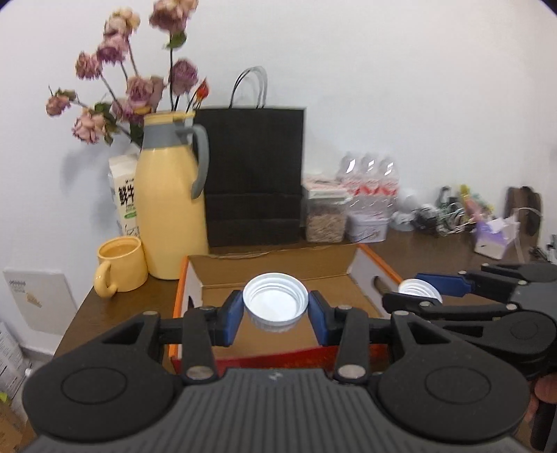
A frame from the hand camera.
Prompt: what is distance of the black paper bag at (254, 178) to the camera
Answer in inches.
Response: 23.1 inches

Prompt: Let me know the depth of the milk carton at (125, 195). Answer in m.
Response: 0.486 metres

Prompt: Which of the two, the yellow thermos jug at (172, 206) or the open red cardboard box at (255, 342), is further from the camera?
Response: the yellow thermos jug

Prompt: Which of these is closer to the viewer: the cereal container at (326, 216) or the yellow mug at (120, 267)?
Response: the yellow mug

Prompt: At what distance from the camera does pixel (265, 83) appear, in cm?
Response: 60.0 centimetres

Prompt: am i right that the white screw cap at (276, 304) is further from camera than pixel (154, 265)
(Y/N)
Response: N

